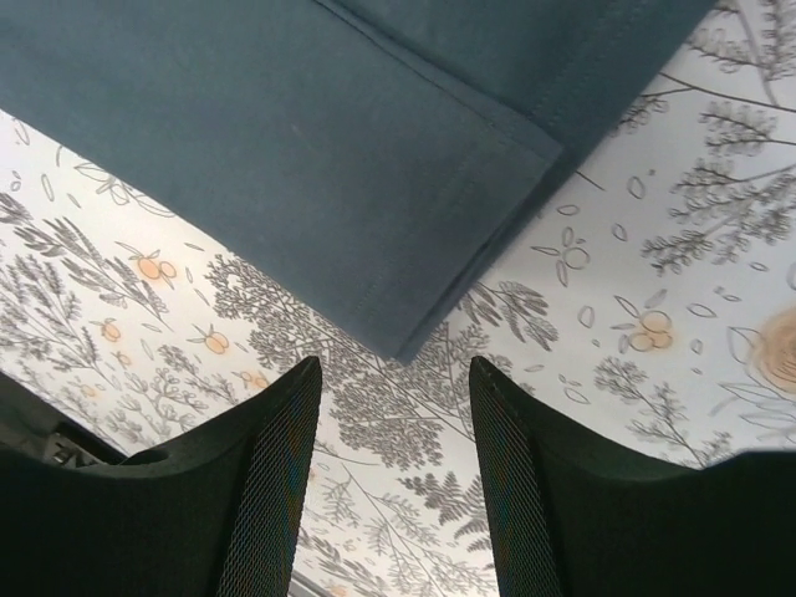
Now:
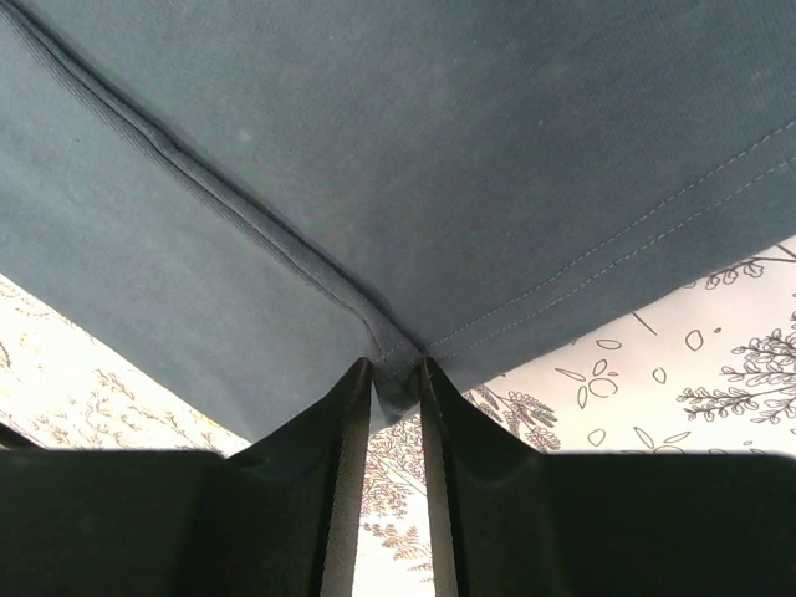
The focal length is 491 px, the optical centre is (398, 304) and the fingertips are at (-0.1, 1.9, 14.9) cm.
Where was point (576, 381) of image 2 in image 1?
[552, 256]
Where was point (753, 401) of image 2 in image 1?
[706, 240]
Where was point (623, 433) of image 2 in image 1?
[608, 306]
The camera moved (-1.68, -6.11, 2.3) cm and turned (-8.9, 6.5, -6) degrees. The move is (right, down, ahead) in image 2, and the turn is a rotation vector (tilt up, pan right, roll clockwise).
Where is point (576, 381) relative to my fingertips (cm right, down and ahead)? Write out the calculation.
Same point in image 1: (552, 256)
Lens distortion: small
Without the rotation = (552, 256) rotated by (8.9, -6.5, 6) degrees = (504, 193)
Disparity in y = 193 - 381 = -188 px
Pixels from centre = 193 - 304 = -111 px
Depth = (focal length * move down - pixels from centre * move ahead) / disparity = (491 * (-6.11) - (-111) * 2.3) / (-188) = (-3000.01 - (-255.3)) / (-188) = -2744.71 / (-188) = 14.6 cm
Right of the camera = (x - centre x) * depth / focal length = (576 - 398) * 14.6 / 491 = 5.3 cm
Down from the camera = (y - centre y) * depth / focal length = (381 - 304) * 14.6 / 491 = 2.3 cm
From the fingertips = (right, down, depth) - fingertips = (5.3, 2.3, 14.6) - (-0.1, 1.9, 14.9) = (5.4, 0.4, -0.3) cm
If I closed now, would that point be between the fingertips? no
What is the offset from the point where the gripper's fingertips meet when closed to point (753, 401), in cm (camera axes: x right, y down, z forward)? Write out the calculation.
Same point in image 1: (706, 240)
Lens distortion: small
Without the rotation = (706, 240) rotated by (8.9, -6.5, 6) degrees = (649, 196)
Disparity in y = 196 - 401 = -205 px
Pixels from centre = 196 - 304 = -108 px
Depth = (focal length * move down - pixels from centre * move ahead) / disparity = (491 * (-6.11) - (-108) * 2.3) / (-205) = (-3000.01 - (-248.4)) / (-205) = -2751.61 / (-205) = 13.4 cm
Right of the camera = (x - centre x) * depth / focal length = (753 - 398) * 13.4 / 491 = 9.7 cm
Down from the camera = (y - centre y) * depth / focal length = (401 - 304) * 13.4 / 491 = 2.6 cm
From the fingertips = (right, down, depth) - fingertips = (9.7, 2.6, 13.4) - (-0.1, 1.9, 14.9) = (9.8, 0.7, -1.5) cm
If I closed now, would that point be between the fingertips? no
